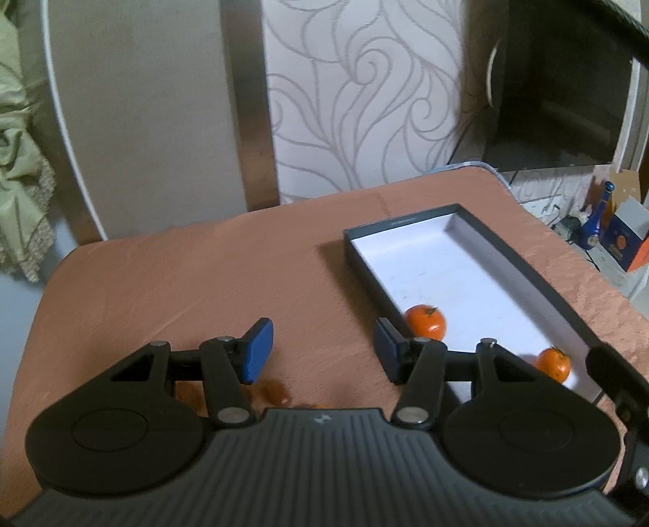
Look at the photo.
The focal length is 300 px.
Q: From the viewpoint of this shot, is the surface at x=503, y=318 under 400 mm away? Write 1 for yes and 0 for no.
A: 1
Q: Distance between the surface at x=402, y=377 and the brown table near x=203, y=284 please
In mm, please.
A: 290 mm
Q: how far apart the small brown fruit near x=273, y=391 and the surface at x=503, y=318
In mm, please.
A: 242 mm
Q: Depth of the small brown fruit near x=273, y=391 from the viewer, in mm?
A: 223 mm
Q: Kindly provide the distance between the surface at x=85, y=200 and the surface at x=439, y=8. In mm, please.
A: 734 mm
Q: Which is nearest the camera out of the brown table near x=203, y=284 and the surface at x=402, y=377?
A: the surface at x=402, y=377
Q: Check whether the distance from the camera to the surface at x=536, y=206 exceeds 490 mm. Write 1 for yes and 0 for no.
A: 1
